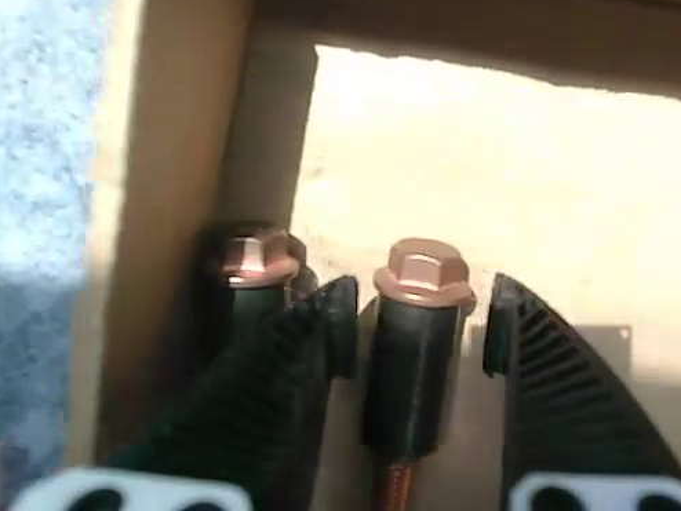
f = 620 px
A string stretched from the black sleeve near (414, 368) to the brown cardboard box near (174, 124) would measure 61 millimetres.
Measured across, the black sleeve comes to 15 millimetres.
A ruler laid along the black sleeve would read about 31 millimetres.
